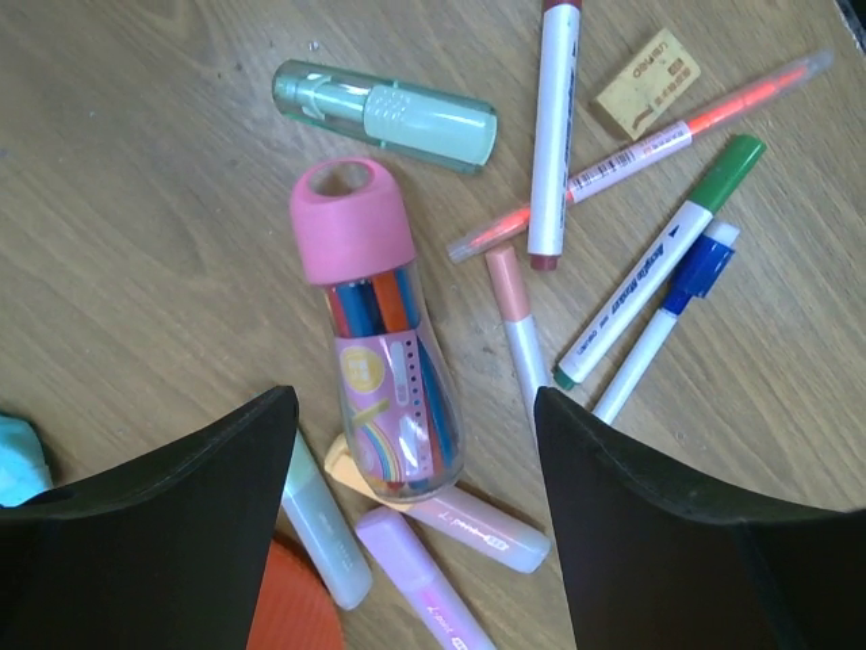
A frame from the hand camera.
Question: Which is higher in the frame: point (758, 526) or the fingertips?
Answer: the fingertips

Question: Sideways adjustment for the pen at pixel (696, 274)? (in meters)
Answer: 0.110 to the right

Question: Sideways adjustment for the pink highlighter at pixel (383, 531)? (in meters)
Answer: 0.019 to the left

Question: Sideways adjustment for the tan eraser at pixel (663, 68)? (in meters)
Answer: 0.088 to the right

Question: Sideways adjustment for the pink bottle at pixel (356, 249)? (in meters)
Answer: 0.021 to the left

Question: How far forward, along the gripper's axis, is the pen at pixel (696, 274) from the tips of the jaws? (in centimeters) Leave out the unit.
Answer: 7.2

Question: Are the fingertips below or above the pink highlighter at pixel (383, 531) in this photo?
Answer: above

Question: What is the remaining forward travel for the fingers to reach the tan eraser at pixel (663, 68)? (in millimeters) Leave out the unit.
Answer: 112

